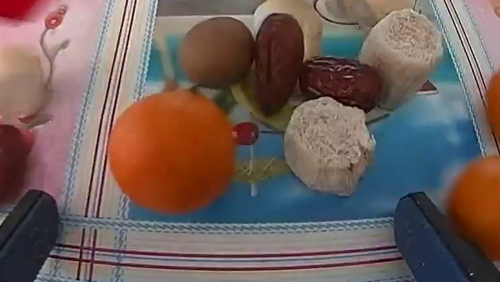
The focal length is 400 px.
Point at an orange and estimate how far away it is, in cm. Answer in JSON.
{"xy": [170, 144], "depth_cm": 9.2}
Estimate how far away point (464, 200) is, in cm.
9.2
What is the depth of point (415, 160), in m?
0.12
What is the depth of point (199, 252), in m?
0.10
